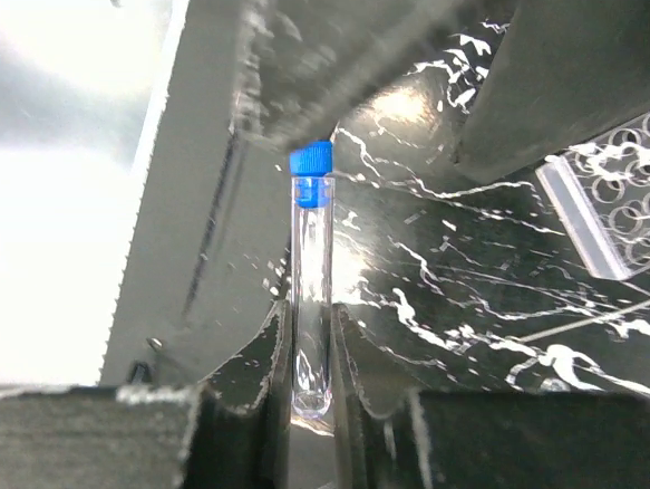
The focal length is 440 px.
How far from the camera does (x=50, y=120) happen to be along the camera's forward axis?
0.333 m

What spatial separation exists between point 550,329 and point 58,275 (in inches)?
13.87

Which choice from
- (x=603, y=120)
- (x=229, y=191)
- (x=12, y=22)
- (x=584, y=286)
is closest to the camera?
(x=603, y=120)

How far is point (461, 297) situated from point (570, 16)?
19.9 centimetres

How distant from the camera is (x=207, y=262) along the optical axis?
1.015 feet

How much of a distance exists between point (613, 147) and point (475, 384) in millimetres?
169

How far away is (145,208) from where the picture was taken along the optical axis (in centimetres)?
31.8

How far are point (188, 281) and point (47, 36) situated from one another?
0.223 meters

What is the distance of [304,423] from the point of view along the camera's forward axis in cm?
29.8

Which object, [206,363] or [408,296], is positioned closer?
[408,296]

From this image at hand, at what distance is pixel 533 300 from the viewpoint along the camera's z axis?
0.274 m

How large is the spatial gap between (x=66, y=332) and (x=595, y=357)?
0.371m

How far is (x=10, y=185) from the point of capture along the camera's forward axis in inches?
13.35

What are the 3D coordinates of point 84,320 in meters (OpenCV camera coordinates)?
(-0.183, 0.058, 0.325)

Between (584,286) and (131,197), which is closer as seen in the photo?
(584,286)

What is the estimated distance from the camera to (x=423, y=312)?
28.6cm

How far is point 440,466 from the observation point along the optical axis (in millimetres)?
30

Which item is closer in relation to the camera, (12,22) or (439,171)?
(439,171)

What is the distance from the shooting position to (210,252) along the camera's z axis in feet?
1.014

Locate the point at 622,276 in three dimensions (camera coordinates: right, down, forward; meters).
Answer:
(0.160, 0.017, 0.235)

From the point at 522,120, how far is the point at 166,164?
260 millimetres

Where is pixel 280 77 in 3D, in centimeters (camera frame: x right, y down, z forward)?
(-0.6, -2.3, 6.2)

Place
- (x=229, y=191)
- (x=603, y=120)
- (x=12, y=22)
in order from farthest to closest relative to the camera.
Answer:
1. (x=12, y=22)
2. (x=229, y=191)
3. (x=603, y=120)
